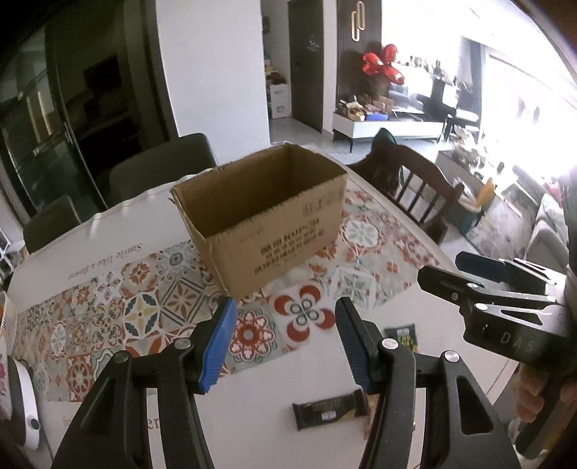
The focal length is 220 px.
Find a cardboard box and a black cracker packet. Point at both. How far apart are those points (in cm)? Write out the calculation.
Cardboard box: pixel (261, 238), depth ≈ 27.2 cm
Black cracker packet: pixel (349, 406), depth ≈ 21.8 cm
Gap across the image ≈ 23.9 cm
Depth gap = 27.2 − 21.8 = 5.4 cm
Straight-line distance = √(gap across the image² + depth gap²) = √(23.9² + 5.4²) = 24.5 cm
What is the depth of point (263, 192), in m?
0.416
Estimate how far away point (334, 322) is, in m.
0.310
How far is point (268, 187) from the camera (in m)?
0.414
